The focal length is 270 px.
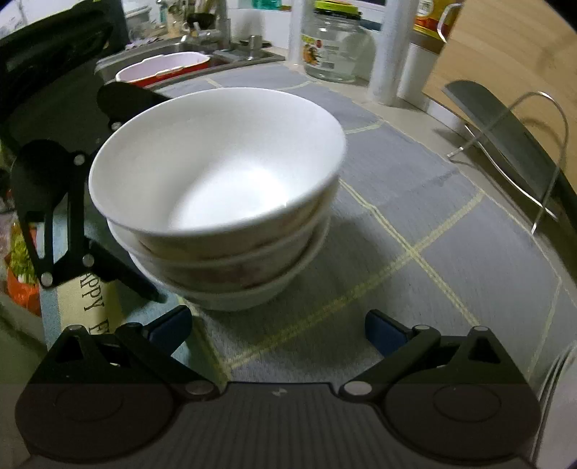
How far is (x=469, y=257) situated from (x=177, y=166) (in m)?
0.227

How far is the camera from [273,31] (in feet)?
1.762

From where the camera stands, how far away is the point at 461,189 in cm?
23.6

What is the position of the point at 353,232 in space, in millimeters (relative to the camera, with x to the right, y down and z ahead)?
(54, -10, 189)

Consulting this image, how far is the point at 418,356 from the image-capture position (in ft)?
0.228

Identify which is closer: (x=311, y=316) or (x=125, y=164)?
(x=125, y=164)

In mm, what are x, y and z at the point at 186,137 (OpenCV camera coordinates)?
(-52, -62, 137)

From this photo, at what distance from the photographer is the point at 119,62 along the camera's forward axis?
658 mm

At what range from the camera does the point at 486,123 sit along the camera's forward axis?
0.707 ft

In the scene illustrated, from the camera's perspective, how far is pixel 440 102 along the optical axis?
0.841 feet

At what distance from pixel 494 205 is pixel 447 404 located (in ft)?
0.952

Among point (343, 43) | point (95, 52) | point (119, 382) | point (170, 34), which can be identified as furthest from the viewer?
point (170, 34)

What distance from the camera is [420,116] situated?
0.346 meters

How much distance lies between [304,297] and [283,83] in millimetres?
352

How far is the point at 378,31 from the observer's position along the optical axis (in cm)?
34.3

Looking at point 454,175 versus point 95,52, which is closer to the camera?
point 95,52

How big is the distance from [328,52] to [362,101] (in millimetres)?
103

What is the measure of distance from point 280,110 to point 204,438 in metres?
0.146

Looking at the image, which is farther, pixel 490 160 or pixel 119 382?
pixel 490 160

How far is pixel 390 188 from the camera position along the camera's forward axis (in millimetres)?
224

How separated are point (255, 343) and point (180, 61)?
0.666 metres

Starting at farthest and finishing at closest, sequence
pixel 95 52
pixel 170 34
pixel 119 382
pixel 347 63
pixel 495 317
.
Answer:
pixel 170 34 > pixel 347 63 > pixel 495 317 > pixel 95 52 > pixel 119 382

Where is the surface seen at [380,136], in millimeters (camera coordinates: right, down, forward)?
(119, -129, 280)
